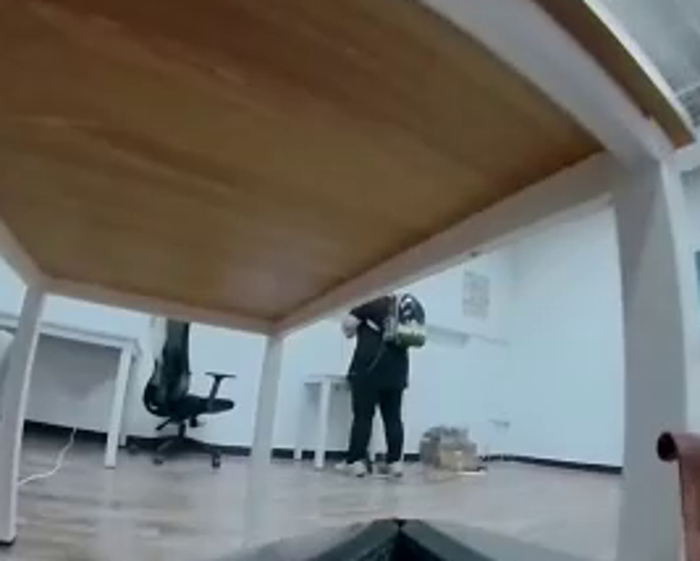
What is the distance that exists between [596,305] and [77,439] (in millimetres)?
4933

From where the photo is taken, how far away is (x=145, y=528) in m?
1.11

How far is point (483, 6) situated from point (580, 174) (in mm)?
229

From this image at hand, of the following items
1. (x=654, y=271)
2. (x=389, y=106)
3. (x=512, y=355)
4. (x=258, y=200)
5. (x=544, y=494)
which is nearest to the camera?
(x=654, y=271)

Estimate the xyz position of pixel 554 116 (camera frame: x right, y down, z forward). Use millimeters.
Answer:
(178, -151, 318)

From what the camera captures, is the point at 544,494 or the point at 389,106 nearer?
the point at 389,106

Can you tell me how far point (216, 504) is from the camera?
155.3cm

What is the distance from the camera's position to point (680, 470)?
14.5 cm

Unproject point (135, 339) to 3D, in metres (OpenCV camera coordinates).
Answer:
(-1.260, 0.320, 2.182)

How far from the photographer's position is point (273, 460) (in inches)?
120.13

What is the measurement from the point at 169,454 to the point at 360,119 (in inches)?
119.10

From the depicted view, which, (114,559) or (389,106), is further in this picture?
(114,559)

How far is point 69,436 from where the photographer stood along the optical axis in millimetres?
2570

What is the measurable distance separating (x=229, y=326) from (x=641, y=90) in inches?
45.70

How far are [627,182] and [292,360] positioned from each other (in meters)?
3.38

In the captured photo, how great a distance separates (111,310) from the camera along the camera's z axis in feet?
9.40

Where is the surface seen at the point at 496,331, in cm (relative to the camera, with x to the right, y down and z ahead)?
(179.5, 60.9, 460.0)

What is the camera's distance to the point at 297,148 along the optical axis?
0.42m

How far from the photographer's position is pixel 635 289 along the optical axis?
10.31 inches

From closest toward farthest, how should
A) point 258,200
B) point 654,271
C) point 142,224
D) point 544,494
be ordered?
1. point 654,271
2. point 258,200
3. point 142,224
4. point 544,494

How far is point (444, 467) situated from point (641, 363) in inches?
146.08

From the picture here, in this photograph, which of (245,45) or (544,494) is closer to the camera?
(245,45)

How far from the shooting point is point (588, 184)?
0.34m
